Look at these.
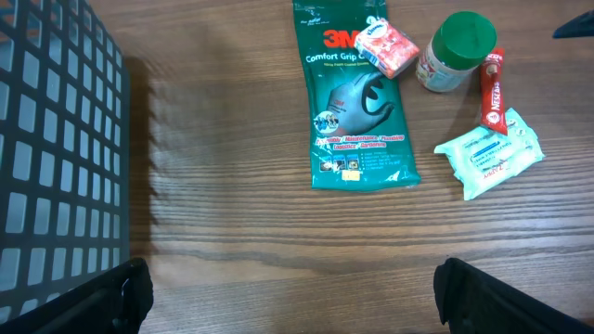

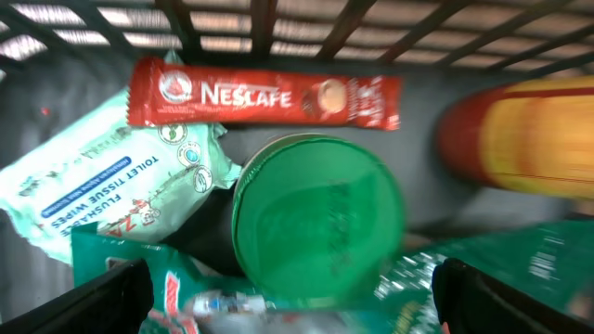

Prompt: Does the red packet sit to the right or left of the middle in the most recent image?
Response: left

